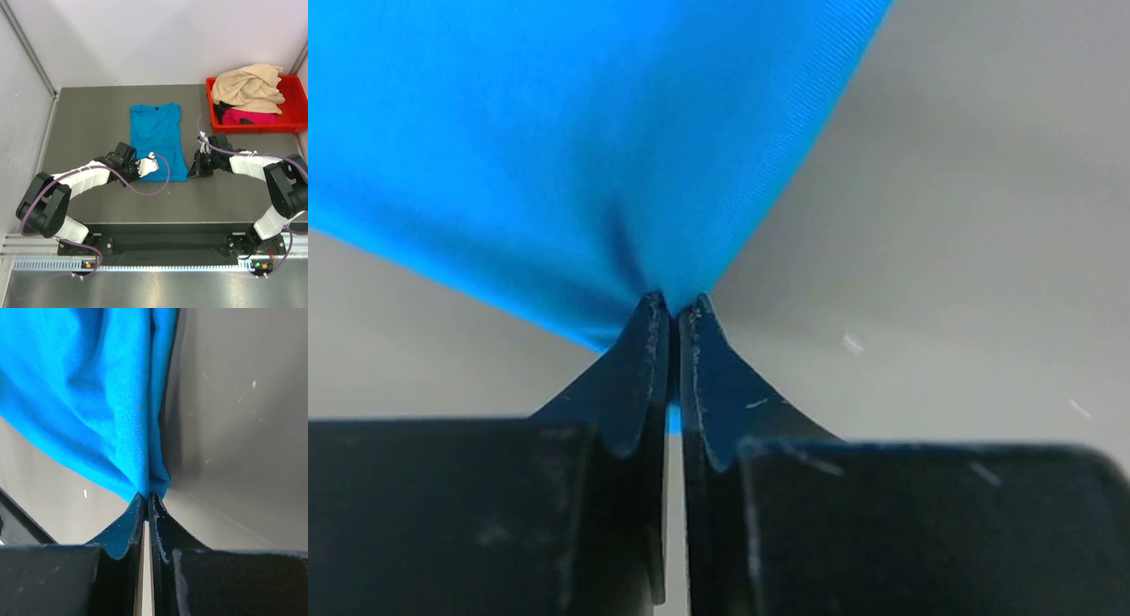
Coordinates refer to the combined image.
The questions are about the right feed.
Along the approach direction, how far is the blue cloth at (551, 63) past the fingertips? A rough figure will do.

0.03 meters

Looking at the image, is the blue cloth at (551, 63) situated on the gripper's left or right?

left

